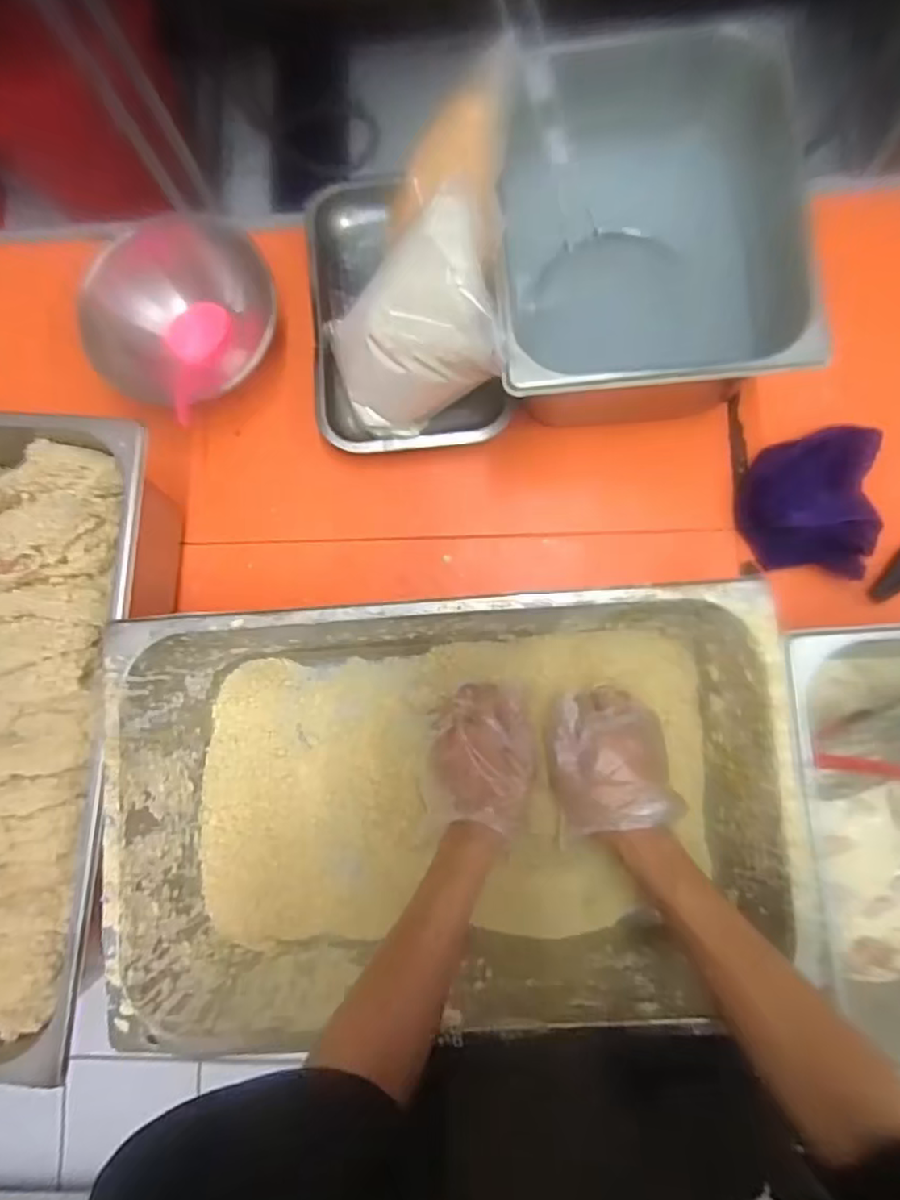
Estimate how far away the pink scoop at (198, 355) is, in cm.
67.3
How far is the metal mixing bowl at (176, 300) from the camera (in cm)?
65.5
